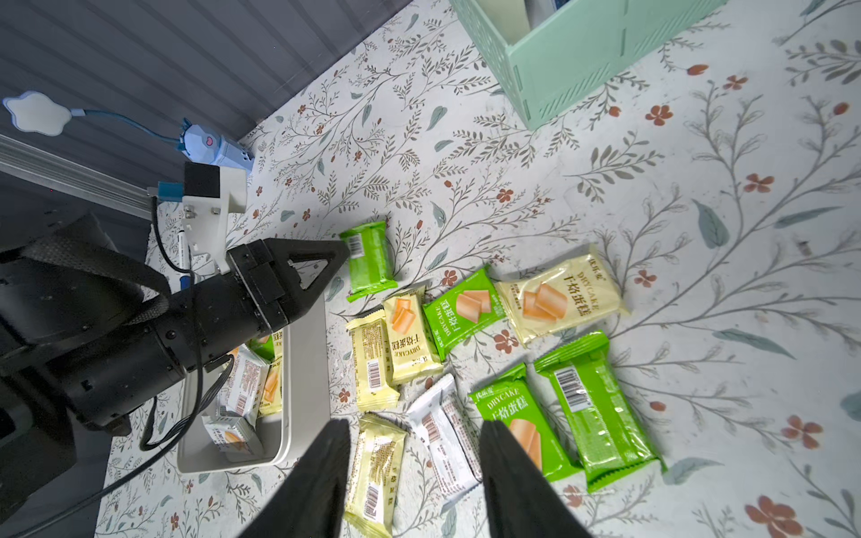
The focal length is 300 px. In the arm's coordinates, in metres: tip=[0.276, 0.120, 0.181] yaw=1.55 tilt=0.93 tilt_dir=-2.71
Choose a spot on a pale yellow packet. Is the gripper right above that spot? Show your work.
Pale yellow packet: at (569, 296)
Going straight down, the gripper lands at: (526, 402)
Offset right in the image ≈ 0.040 m
Offset up in the image ≈ 0.072 m
Image right, in the arm's axes = (cos(yaw), sin(yaw)) = (cos(1.55), sin(1.55)) = (0.021, 1.000)
Image up, in the arm's axes = (-sin(yaw), cos(yaw)) = (-1.000, 0.021)
Move = offset right × image right + offset up × image up = 0.040 × (0.021, 1.000) + 0.072 × (-1.000, 0.021) = (-0.071, 0.042) m
Goal = tip + move = (0.276, 0.120) + (-0.071, 0.042) = (0.205, 0.162) m
Length of the move = √((-0.071)² + 0.042²) = 0.082 m
Lined up (within 0.02 m)? 0.082 ≥ 0.02, so no
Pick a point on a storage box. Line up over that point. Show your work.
Storage box: at (596, 36)
Going straight down, the gripper lands at: (526, 402)
Offset right in the image ≈ 0.087 m
Offset up in the image ≈ 0.248 m
Image right, in the arm's axes = (cos(yaw), sin(yaw)) = (cos(1.55), sin(1.55)) = (0.021, 1.000)
Image up, in the arm's axes = (-sin(yaw), cos(yaw)) = (-1.000, 0.021)
Move = offset right × image right + offset up × image up = 0.087 × (0.021, 1.000) + 0.248 × (-1.000, 0.021) = (-0.246, 0.092) m
Goal = tip + move = (0.276, 0.120) + (-0.246, 0.092) = (0.030, 0.212) m
Length of the move = √((-0.246)² + 0.092²) = 0.263 m
Lined up already (within 0.02 m)? 0.263 ≥ 0.02, so no
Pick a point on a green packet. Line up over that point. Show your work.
Green packet: at (614, 445)
Going straight down, the gripper lands at: (526, 402)
Offset right in the image ≈ 0.052 m
Offset up in the image ≈ -0.022 m
Image right, in the arm's axes = (cos(yaw), sin(yaw)) = (cos(1.55), sin(1.55)) = (0.021, 1.000)
Image up, in the arm's axes = (-sin(yaw), cos(yaw)) = (-1.000, 0.021)
Move = offset right × image right + offset up × image up = 0.052 × (0.021, 1.000) + (-0.022) × (-1.000, 0.021) = (0.023, 0.052) m
Goal = tip + move = (0.276, 0.120) + (0.023, 0.052) = (0.299, 0.172) m
Length of the move = √(0.023² + 0.052²) = 0.057 m
Lined up already (within 0.02 m)? 0.057 ≥ 0.02, so no
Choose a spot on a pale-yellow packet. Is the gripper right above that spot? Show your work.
Pale-yellow packet: at (417, 361)
Going straight down, the gripper lands at: (526, 402)
Offset right in the image ≈ -0.095 m
Offset up in the image ≈ 0.029 m
Image right, in the arm's axes = (cos(yaw), sin(yaw)) = (cos(1.55), sin(1.55)) = (0.021, 1.000)
Image up, in the arm's axes = (-sin(yaw), cos(yaw)) = (-1.000, 0.021)
Move = offset right × image right + offset up × image up = -0.095 × (0.021, 1.000) + 0.029 × (-1.000, 0.021) = (-0.031, -0.094) m
Goal = tip + move = (0.276, 0.120) + (-0.031, -0.094) = (0.245, 0.026) m
Length of the move = √((-0.031)² + (-0.094)²) = 0.099 m
Lined up (within 0.02 m)? 0.099 ≥ 0.02, so no
